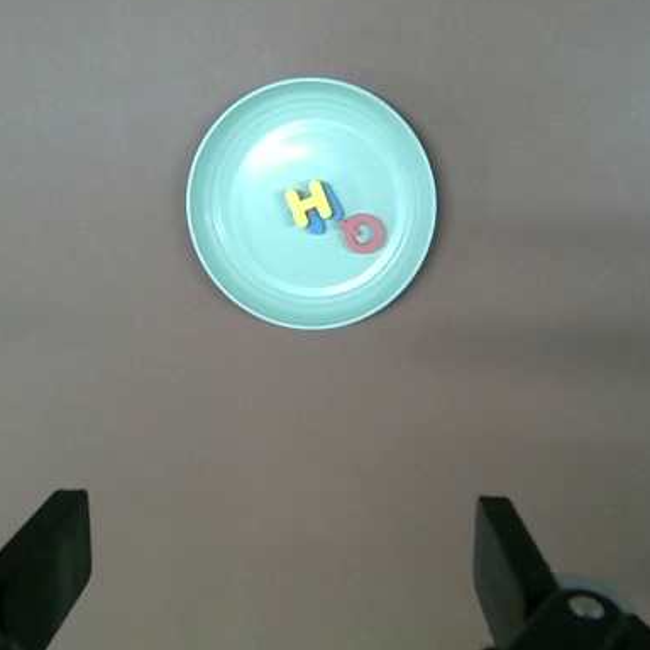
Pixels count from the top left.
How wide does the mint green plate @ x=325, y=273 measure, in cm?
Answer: My estimate is 19.8 cm.
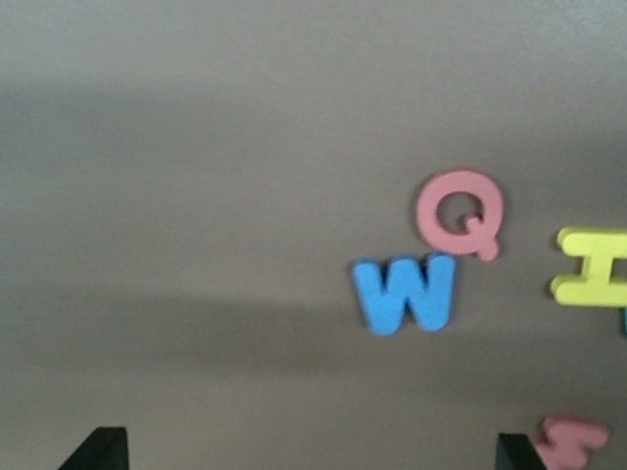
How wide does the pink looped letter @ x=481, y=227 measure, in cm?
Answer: My estimate is 3.3 cm.
